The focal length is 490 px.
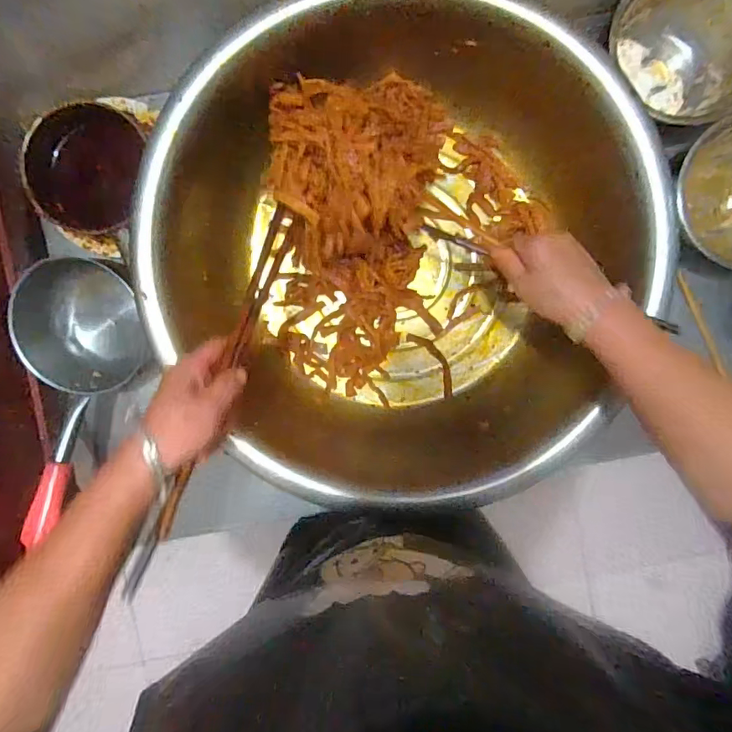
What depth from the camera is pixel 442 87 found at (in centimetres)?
60.6

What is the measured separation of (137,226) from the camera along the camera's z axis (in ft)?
1.613

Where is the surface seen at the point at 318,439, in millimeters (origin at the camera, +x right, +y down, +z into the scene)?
(-67, 99, 689)

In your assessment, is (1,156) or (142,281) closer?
(142,281)

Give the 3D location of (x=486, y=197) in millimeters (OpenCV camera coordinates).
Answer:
(163, -232, 653)

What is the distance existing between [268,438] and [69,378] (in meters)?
0.270

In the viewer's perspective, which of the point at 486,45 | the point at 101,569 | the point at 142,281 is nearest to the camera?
the point at 101,569

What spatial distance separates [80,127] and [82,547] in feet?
1.713

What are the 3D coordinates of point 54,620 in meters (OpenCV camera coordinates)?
(-0.200, 0.161, 0.326)

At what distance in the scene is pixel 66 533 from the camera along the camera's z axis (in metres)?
0.340

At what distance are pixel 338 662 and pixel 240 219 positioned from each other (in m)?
0.482

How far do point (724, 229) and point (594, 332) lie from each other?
0.403 meters

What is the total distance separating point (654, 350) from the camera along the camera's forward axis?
0.395 m

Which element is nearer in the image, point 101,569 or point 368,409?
point 101,569

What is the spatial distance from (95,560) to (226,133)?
0.443 meters

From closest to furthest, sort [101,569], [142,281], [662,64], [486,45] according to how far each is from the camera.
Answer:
1. [101,569]
2. [142,281]
3. [486,45]
4. [662,64]

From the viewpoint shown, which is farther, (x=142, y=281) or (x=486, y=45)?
(x=486, y=45)

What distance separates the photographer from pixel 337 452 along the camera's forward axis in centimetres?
69.2

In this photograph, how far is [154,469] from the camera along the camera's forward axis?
0.363 meters

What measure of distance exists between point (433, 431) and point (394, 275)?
22.2 centimetres

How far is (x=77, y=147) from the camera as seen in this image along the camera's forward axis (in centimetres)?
60.3

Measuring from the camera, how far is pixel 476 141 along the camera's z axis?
63.1 cm

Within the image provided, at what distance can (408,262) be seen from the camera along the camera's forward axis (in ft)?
2.071
